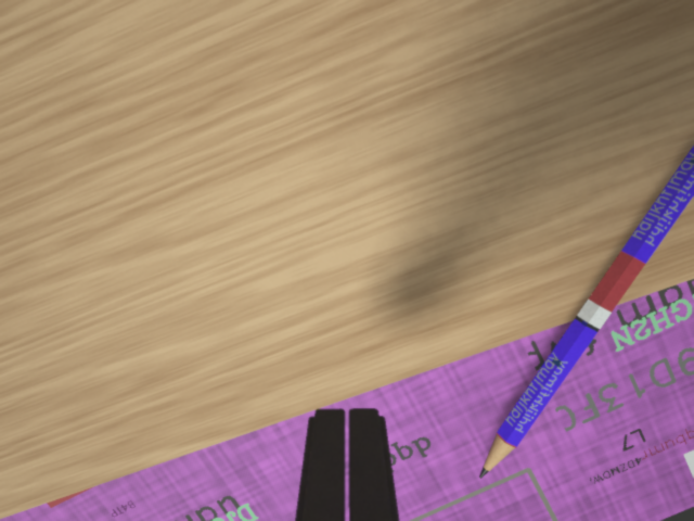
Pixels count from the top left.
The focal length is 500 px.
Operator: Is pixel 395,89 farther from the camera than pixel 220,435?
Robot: No
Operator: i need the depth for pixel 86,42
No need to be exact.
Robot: About 5 inches
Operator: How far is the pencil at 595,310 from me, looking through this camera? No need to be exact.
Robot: About 5 inches
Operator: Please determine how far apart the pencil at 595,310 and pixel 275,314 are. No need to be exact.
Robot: About 3 inches
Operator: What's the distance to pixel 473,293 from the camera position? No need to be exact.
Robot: About 5 inches
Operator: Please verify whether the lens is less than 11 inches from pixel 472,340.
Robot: Yes
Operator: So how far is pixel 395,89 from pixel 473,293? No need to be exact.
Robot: About 2 inches
